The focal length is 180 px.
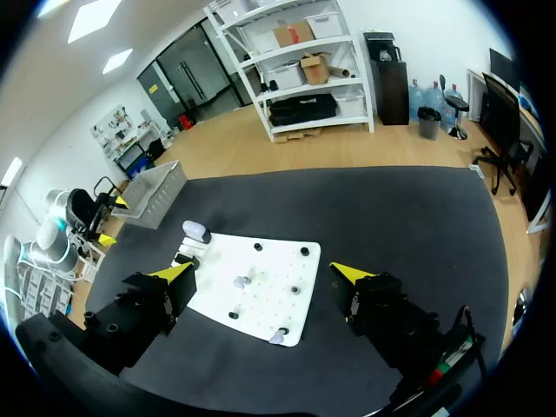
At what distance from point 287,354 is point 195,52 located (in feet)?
14.51

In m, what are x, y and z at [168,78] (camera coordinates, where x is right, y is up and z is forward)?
(-2.318, 2.893, 3.106)

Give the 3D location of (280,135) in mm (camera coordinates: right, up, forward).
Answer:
(148, 782, 2040)

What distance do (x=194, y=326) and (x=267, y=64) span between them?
2297mm

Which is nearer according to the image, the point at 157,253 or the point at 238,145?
the point at 157,253

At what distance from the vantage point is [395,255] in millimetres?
210

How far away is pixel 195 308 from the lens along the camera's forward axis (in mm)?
265

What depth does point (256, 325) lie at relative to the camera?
0.22 metres

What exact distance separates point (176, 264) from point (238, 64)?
1786 mm

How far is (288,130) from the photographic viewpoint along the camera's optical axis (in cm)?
202.4

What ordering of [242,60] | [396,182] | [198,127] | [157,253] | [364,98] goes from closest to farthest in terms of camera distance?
[396,182], [157,253], [364,98], [242,60], [198,127]

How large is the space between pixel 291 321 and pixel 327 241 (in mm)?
133

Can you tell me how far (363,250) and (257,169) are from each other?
5.281 ft

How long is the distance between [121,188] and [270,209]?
12.186 feet

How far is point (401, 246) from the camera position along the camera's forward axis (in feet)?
0.70

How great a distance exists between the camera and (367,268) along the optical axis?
22.0cm

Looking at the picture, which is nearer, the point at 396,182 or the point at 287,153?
the point at 396,182

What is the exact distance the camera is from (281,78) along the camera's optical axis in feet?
4.70

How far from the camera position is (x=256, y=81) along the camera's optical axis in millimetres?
2910

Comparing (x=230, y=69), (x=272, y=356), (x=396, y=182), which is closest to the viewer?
(x=272, y=356)

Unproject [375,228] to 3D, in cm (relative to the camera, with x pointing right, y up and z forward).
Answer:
(16.9, -4.2, 25.1)

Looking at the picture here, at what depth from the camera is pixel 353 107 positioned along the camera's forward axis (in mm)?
1490
